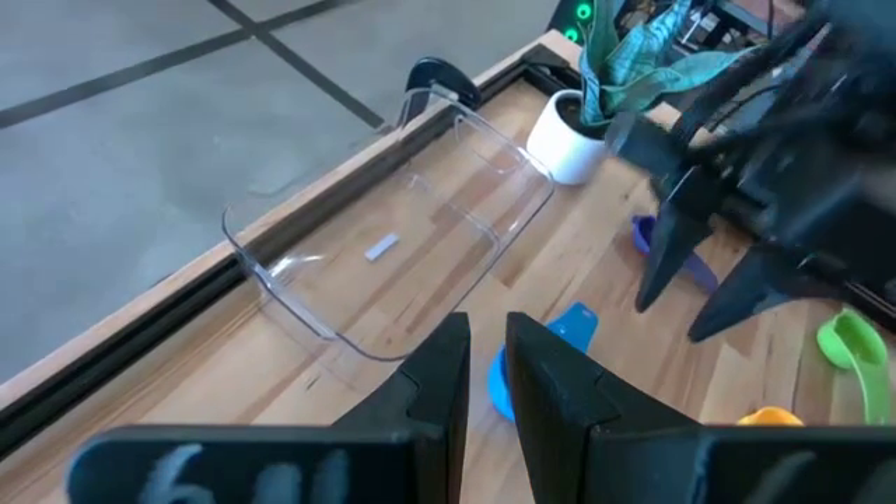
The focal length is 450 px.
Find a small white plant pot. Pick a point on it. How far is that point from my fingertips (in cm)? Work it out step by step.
Where the fingertips would meet: at (493, 335), depth ≈ 11.0 cm
Small white plant pot: at (570, 154), depth ≈ 55.3 cm
Ahead = object depth - fingertip depth = 55.3 - 11.0 = 44.3 cm
Right of the fingertips ≈ 13.6 cm
Down from the fingertips ≈ -14.3 cm
Straight-line distance = √(ahead² + right² + down²) = √(44.3² + 13.6² + (-14.3)²) = 48.5 cm
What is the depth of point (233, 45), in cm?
190.9
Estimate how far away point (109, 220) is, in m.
1.331
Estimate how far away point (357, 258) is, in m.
0.444
